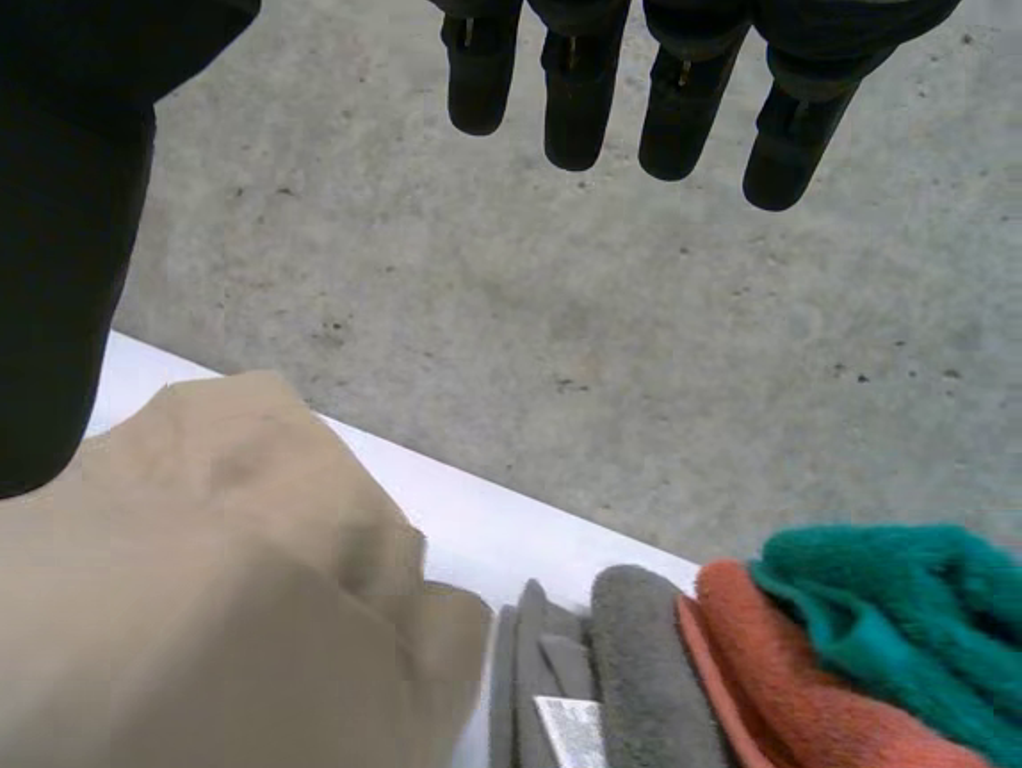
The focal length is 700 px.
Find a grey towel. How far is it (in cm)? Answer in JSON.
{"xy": [668, 752], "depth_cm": 24.6}
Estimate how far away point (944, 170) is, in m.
0.542
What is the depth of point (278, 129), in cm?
56.0
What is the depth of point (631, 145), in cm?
54.9
